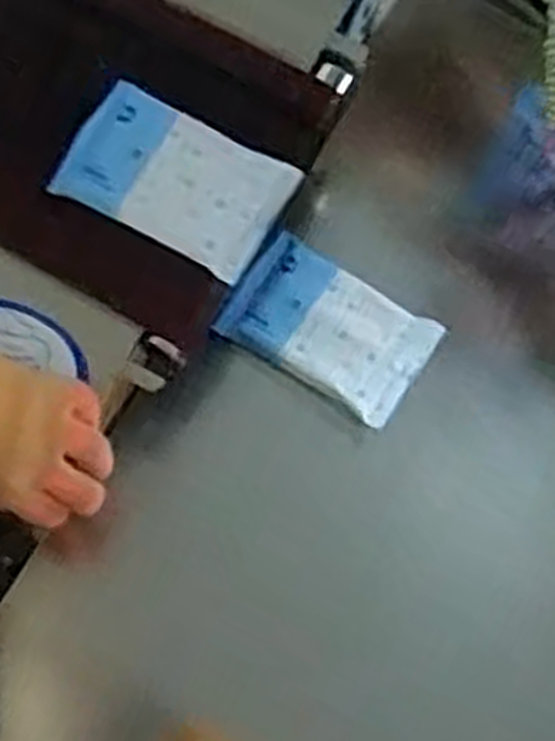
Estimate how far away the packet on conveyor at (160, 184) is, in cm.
65.0
